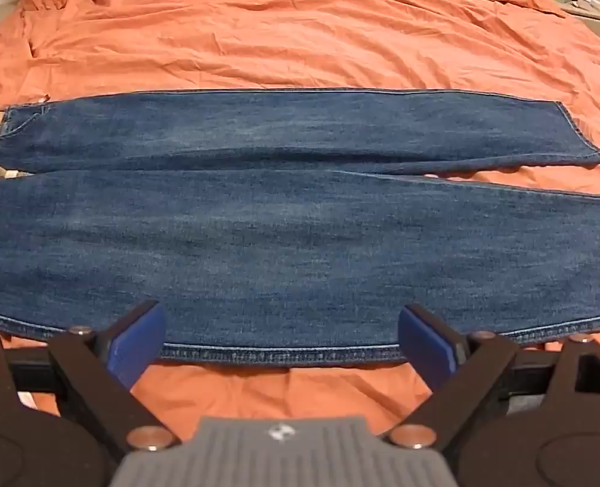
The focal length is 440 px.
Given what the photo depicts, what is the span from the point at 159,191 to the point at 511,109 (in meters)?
0.52

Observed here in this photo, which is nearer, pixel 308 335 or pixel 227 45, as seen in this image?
pixel 308 335

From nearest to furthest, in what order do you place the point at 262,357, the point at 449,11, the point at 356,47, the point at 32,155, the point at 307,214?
the point at 262,357 < the point at 307,214 < the point at 32,155 < the point at 356,47 < the point at 449,11

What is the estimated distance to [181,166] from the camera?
488mm

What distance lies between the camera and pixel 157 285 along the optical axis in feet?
1.25

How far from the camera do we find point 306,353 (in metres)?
0.33

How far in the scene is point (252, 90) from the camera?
623mm

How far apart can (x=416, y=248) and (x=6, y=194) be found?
43.4 cm

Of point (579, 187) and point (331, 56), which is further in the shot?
point (331, 56)

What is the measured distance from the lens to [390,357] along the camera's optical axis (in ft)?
1.09

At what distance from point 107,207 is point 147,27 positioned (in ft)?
1.95

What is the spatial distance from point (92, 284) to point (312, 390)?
0.697 feet

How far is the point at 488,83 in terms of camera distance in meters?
0.66

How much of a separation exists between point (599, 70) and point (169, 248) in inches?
34.24

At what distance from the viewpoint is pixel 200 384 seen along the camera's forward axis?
32.3cm

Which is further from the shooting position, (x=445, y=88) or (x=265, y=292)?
(x=445, y=88)

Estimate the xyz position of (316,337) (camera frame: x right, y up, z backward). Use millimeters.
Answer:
(13, -74, -343)

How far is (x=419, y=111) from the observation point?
599 millimetres

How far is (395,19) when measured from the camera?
82.5 cm

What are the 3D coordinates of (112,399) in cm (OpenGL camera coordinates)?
(-3.1, -2.7, -6.6)

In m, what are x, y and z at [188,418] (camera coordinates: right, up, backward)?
(-0.081, -0.130, -0.304)

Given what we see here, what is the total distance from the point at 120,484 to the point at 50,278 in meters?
0.38

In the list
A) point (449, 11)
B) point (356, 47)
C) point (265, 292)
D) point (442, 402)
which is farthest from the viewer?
point (449, 11)
